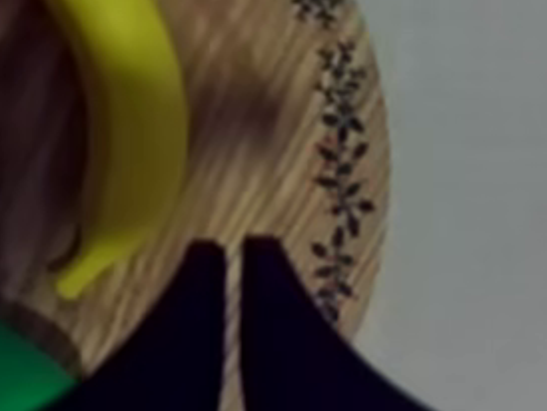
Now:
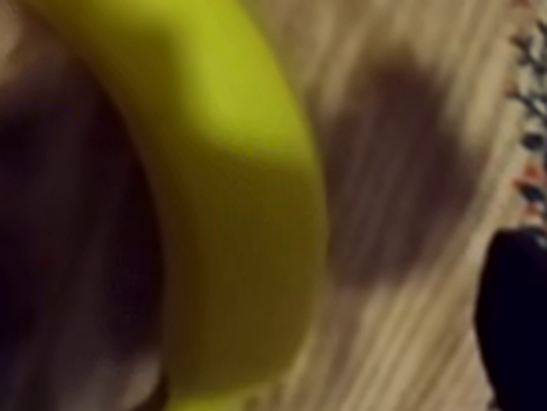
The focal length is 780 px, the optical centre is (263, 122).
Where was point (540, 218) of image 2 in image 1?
[333, 172]
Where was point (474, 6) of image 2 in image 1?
[294, 28]
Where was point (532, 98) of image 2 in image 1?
[330, 91]
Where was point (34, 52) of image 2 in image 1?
[25, 22]
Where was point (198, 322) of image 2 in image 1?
[106, 183]
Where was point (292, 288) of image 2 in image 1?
[163, 168]
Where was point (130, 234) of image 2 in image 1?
[68, 141]
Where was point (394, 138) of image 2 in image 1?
[236, 105]
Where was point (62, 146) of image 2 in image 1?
[35, 80]
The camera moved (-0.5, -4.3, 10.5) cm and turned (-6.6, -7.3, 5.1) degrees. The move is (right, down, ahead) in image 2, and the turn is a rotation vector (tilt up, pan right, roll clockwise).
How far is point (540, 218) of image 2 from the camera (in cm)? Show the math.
Same point in image 1: (333, 172)
Lens distortion: too large to triangulate
Depth by eye ~ 19.0 cm
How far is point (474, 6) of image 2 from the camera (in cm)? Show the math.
Same point in image 1: (294, 28)
Lens distortion: too large to triangulate
Depth by eye ~ 17.4 cm
